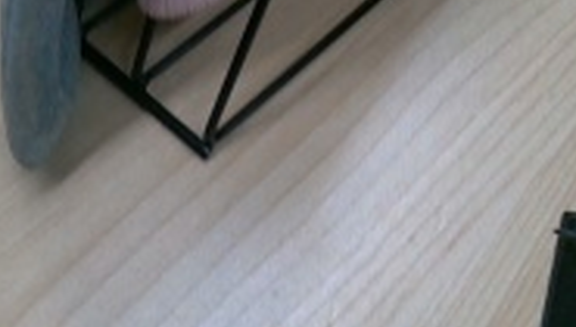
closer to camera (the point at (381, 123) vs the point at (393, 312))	The point at (393, 312)
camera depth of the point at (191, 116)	21.6 cm
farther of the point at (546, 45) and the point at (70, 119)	The point at (546, 45)
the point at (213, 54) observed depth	22.9 cm
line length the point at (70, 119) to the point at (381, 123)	9.9 cm
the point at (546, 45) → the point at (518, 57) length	1.2 cm
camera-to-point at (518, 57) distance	23.9 cm
